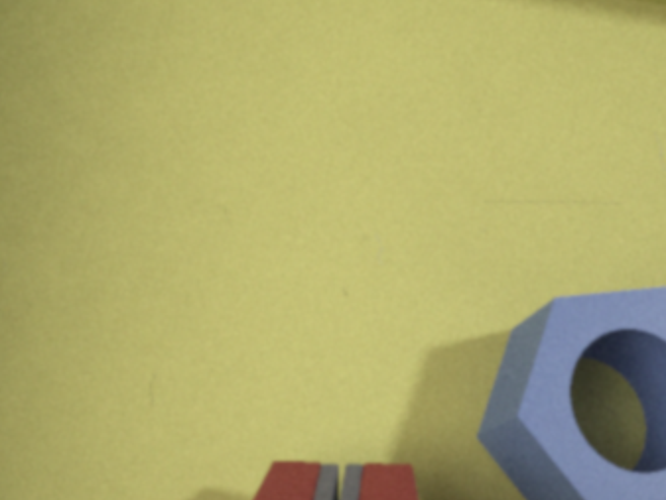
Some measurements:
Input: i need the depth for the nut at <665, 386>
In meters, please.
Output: 0.158 m.
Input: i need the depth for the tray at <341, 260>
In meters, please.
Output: 0.163 m.
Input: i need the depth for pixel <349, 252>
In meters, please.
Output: 0.163 m.
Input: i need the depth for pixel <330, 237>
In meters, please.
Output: 0.164 m.
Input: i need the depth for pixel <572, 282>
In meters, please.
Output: 0.170 m.
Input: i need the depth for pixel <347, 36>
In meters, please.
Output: 0.176 m.
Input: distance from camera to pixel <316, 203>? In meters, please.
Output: 0.165 m.
